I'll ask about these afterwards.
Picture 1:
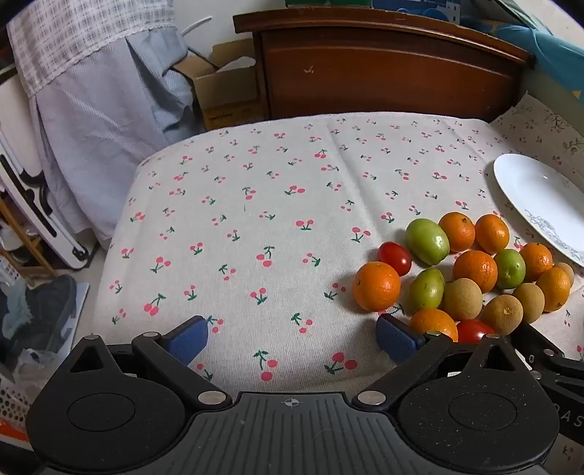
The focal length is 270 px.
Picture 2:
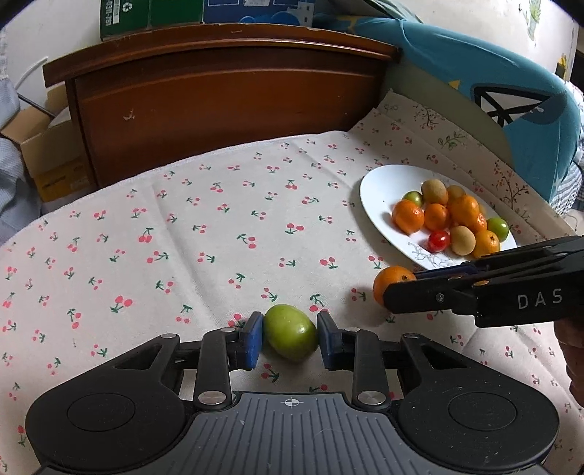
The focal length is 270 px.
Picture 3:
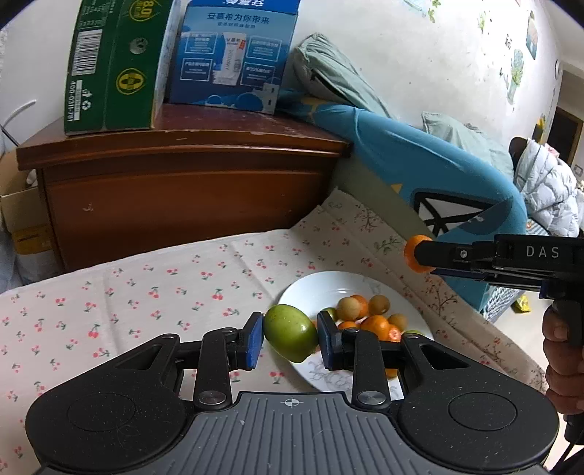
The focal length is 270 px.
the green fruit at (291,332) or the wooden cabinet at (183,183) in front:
green fruit
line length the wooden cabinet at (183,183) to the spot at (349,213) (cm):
25.6
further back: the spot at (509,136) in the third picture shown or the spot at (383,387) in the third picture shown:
spot at (509,136) in the third picture shown
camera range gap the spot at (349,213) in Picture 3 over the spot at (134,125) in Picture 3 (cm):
18.4
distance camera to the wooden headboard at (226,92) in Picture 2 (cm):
28.4
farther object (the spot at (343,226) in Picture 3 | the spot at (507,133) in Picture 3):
spot at (507,133) in Picture 3
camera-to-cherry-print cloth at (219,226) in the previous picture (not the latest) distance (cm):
22.4
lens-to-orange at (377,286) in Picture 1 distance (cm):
14.5
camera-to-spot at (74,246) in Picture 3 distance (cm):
28.9
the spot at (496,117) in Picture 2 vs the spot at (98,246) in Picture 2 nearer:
spot at (98,246) in Picture 2
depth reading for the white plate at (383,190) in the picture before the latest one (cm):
28.4
